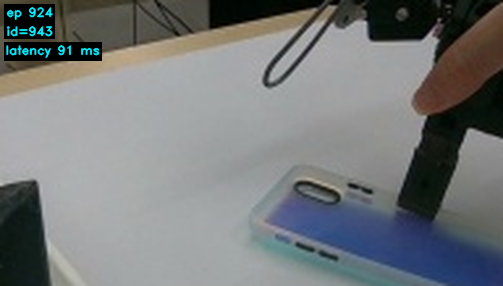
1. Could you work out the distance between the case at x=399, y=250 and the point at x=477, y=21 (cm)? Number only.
12.8
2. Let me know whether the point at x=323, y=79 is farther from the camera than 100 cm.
no
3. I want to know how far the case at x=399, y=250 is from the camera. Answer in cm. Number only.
30.6
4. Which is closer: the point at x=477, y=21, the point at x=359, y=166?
point at x=477, y=21
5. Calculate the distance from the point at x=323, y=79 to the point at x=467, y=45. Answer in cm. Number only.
28.5
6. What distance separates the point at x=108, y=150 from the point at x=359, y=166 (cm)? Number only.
17.3
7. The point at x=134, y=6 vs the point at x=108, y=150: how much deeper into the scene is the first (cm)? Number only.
156.1
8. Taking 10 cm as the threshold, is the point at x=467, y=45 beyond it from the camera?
yes
